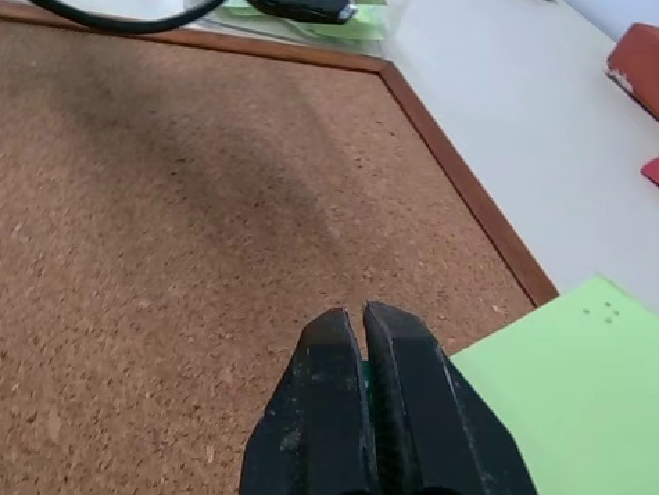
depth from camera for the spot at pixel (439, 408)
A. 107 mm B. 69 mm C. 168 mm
B
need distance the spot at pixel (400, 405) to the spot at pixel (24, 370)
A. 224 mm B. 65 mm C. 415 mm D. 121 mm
D
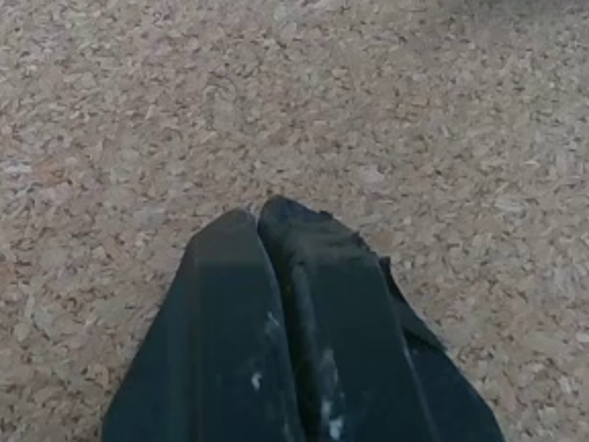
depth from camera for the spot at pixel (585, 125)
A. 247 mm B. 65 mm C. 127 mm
C
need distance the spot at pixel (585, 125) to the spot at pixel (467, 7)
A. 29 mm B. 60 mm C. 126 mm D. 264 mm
A
